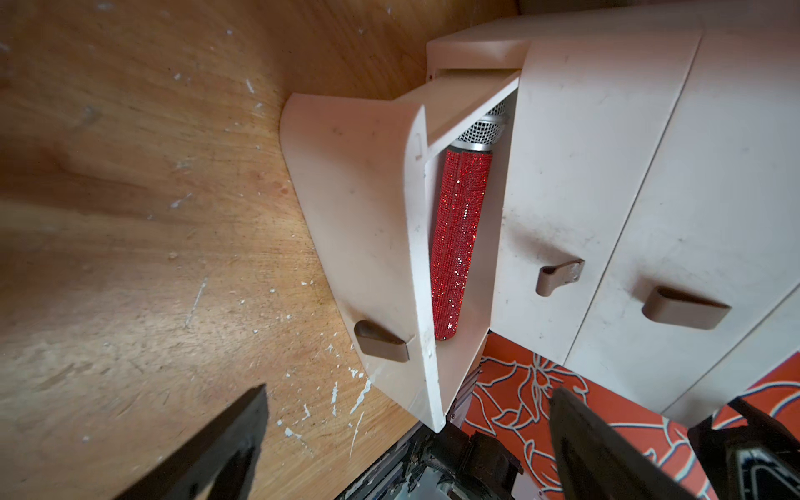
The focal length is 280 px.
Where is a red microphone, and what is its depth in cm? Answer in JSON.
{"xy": [468, 162], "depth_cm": 22.4}
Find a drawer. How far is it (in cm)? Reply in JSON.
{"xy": [709, 240], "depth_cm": 15.3}
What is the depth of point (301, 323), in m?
0.18
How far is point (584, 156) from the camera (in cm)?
16.8
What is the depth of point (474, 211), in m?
0.25
